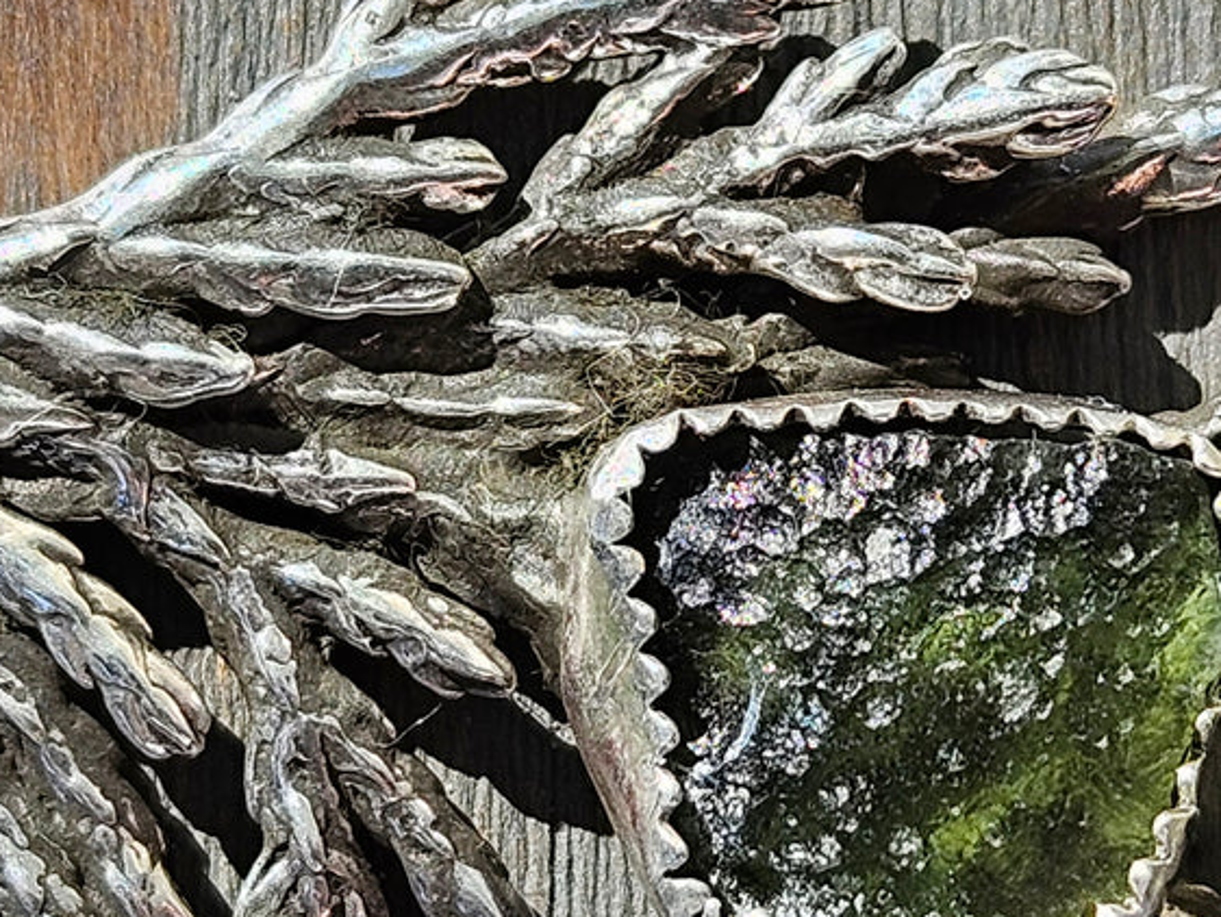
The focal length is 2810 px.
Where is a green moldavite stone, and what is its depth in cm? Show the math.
Location: (935, 683)
Edge pixels: (702, 878), (1198, 470)
Span in pixels = √((1198 - 702)² + (878 - 470)²) = 642 px
True span ≈ 1.5 cm
Depth = focal length · true span / span in pixels = 2810 · 1.5 / 642 = 6.6 cm
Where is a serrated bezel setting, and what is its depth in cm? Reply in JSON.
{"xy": [652, 737], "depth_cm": 6.5}
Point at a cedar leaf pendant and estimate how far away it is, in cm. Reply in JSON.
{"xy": [726, 633], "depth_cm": 6.6}
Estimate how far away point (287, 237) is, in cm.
7.0
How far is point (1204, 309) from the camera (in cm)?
7.5
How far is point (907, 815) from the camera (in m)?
0.066
